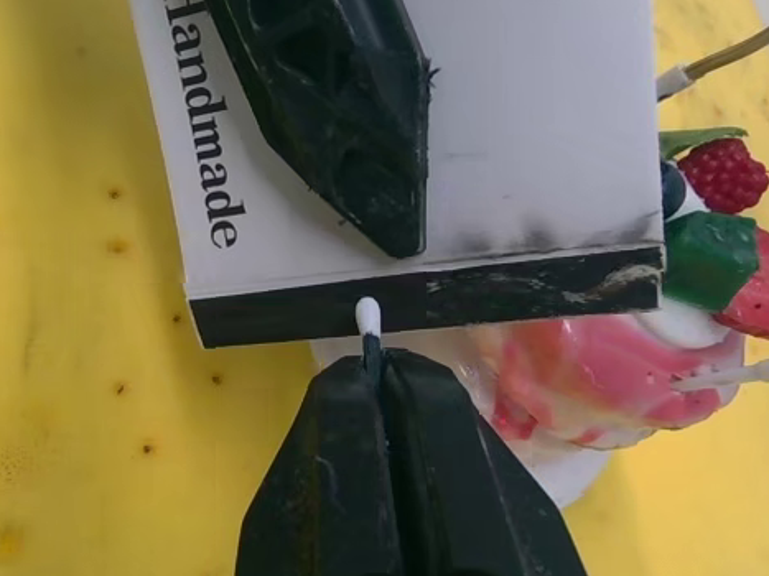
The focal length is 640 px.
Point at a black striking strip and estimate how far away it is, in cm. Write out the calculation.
Location: (605, 283)
Edges: (196, 326), (660, 277)
Apparent size = √((660 - 196)² + (326 - 277)²) = 467 px
Real size ≈ 7.8 cm
Depth = focal length · real size / apparent size = 640 · 7.8 / 467 = 10.7 cm
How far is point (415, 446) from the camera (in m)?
0.074
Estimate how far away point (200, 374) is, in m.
0.160
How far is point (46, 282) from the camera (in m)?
0.150
